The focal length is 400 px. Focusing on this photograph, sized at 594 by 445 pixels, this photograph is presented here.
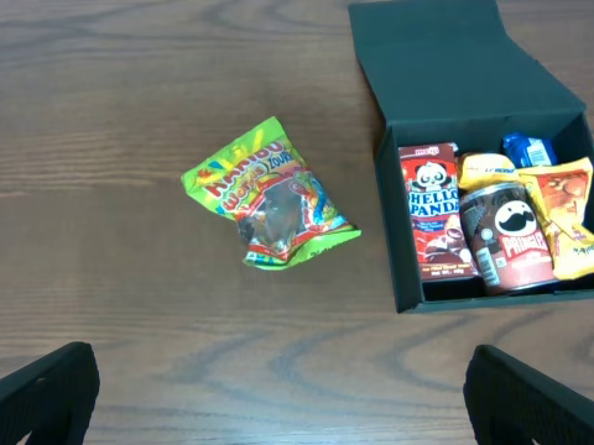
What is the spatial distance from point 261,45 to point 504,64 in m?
0.302

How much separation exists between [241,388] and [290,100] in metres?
0.345

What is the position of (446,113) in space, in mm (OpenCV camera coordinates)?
(151, -112, 417)

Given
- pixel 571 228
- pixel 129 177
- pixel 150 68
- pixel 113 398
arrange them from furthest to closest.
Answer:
pixel 150 68, pixel 129 177, pixel 113 398, pixel 571 228

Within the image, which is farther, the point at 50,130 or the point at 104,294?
the point at 50,130

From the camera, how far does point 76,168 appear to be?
48.7cm

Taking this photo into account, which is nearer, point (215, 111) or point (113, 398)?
point (113, 398)

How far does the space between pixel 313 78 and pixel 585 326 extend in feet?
1.362

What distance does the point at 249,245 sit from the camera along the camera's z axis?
419mm

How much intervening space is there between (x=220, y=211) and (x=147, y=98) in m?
0.212

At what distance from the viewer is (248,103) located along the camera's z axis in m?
0.513

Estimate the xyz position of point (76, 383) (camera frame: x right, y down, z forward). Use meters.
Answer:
(-0.048, 0.035, 0.085)

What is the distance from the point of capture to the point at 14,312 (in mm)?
431

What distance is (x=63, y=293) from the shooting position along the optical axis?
1.436 feet

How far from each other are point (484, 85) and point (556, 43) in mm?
177

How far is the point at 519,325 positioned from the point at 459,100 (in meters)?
0.243

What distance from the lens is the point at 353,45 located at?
53.9cm

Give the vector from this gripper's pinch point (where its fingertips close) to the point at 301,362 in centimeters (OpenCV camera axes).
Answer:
(1.0, 11.1, 31.9)

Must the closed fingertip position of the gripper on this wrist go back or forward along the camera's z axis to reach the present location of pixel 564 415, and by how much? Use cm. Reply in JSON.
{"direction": "back", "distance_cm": 2.9}

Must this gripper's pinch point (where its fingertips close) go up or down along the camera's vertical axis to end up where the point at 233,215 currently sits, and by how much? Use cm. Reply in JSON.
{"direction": "up", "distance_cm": 4.1}

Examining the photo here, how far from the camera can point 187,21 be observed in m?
0.557

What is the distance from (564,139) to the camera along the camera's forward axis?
0.435m

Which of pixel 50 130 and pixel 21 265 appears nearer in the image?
pixel 21 265

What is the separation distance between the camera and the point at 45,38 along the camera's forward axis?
0.553 metres

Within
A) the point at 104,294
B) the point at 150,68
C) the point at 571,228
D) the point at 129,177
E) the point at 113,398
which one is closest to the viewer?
the point at 571,228

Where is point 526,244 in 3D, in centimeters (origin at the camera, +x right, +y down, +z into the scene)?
(21.1, 2.0, 38.0)

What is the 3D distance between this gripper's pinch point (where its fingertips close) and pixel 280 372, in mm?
339
